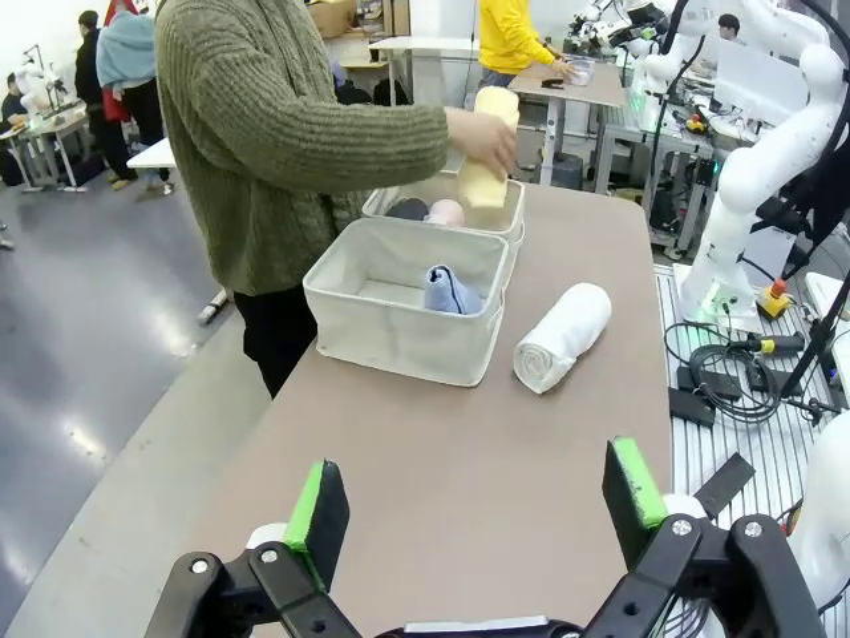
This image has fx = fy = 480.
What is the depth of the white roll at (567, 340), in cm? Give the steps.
Actual span ≈ 8.1 cm
Edges: (543, 318), (581, 353)
Apparent span = √((581 - 543)² + (353 - 318)²) = 52 px
Distance from the camera = focal length · actual span / apparent span = 480 · 8.1 / 52 = 74.8 cm
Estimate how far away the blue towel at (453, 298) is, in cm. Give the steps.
Actual span ≈ 4.9 cm
Edges: (452, 313), (456, 277)
Apparent span = √((456 - 452)² + (313 - 277)²) = 36 px
Distance from the camera = focal length · actual span / apparent span = 480 · 4.9 / 36 = 65.3 cm
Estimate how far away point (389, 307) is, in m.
0.659
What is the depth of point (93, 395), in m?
1.854
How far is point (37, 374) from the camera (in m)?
1.951
